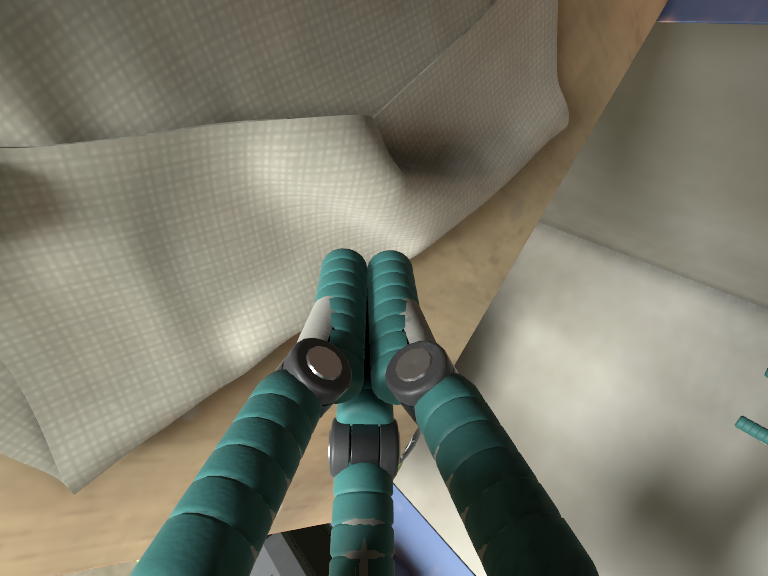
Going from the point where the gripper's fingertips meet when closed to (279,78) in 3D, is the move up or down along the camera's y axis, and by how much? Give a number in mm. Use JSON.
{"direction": "up", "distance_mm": 76}

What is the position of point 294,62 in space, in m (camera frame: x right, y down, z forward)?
(-0.032, -0.080, 0.156)

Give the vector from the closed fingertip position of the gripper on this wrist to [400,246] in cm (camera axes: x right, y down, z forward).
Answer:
(1.3, -2.3, 8.4)

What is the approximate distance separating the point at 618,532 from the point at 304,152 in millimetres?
1155

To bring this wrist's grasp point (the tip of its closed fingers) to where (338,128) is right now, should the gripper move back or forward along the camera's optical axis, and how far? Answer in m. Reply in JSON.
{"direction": "forward", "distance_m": 0.025}

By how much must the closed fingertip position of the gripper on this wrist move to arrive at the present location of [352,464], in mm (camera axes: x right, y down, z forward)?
(-2, 38, -29)

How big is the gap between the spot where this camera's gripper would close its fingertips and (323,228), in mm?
70

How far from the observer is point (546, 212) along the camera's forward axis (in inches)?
44.73

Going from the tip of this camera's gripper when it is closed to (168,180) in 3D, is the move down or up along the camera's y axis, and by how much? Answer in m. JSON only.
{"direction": "up", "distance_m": 0.038}

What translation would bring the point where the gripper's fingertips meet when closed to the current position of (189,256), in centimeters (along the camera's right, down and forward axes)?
(-6.6, -1.4, 3.2)

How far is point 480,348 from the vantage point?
1.305 m

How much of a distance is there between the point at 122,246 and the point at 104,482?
105 millimetres

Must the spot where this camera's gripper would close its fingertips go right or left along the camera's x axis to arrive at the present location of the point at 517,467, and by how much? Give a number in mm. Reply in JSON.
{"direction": "right", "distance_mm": 26}

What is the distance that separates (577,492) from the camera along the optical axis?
1.052 metres

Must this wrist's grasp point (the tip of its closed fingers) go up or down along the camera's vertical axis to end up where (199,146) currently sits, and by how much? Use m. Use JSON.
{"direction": "up", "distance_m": 0.049}

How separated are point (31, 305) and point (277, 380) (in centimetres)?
10.5

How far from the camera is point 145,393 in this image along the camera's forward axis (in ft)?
0.547

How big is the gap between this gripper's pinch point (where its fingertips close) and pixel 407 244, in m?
0.088

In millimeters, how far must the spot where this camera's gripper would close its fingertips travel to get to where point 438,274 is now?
139

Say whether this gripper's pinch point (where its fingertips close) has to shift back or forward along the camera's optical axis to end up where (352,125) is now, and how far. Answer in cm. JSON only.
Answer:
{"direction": "forward", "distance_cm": 2.8}
